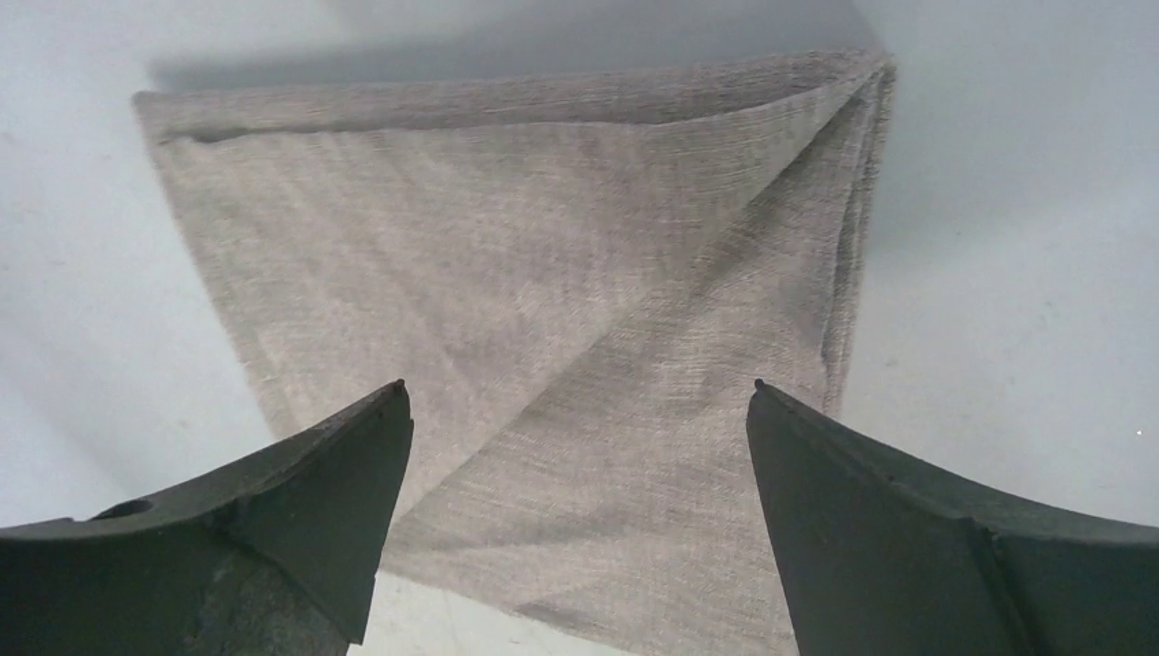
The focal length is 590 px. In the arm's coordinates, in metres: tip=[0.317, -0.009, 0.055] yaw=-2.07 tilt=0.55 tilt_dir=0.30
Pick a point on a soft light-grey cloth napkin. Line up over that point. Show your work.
Soft light-grey cloth napkin: pixel (561, 246)
Going straight down, the gripper lands at: (639, 313)
Gap right in the image ≈ -0.026 m
Gap up in the image ≈ 0.019 m
Image right, in the arm's axes = (cos(yaw), sin(yaw)) = (cos(-2.07), sin(-2.07)) = (-0.479, -0.878)
Image up, in the arm's axes = (-sin(yaw), cos(yaw)) = (0.878, -0.479)
Move = gap right × image right + gap up × image up = -0.026 × (-0.479, -0.878) + 0.019 × (0.878, -0.479) = (0.029, 0.014) m
Goal = tip + move = (0.317, -0.009) + (0.029, 0.014) = (0.346, 0.005) m
Distance to move = √(0.029² + 0.014²) = 0.032 m
Lined up already (within 0.02 m)? 0.032 ≥ 0.02, so no
